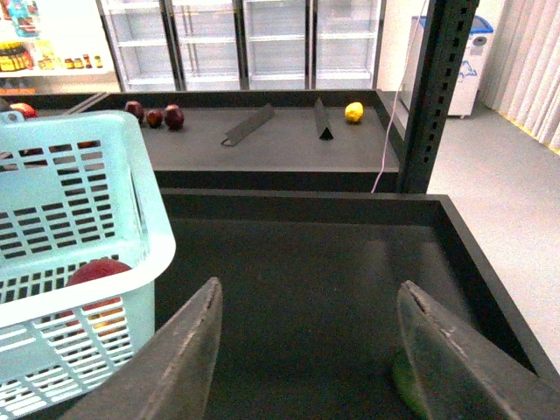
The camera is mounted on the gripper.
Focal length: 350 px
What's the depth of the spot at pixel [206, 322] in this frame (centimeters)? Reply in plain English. Roughly 8.3 cm from the viewpoint.
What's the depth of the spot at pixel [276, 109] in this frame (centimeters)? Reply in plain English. Roughly 144.5 cm from the viewpoint.
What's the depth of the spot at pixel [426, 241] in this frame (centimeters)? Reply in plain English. Roughly 74.5 cm from the viewpoint.
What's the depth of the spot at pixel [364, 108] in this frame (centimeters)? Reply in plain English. Roughly 140.8 cm from the viewpoint.
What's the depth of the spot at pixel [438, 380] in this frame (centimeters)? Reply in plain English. Roughly 7.9 cm from the viewpoint.
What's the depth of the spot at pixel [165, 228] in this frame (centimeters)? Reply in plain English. Roughly 27.3 cm from the viewpoint.
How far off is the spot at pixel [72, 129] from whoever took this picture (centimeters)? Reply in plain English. About 40.8 cm.
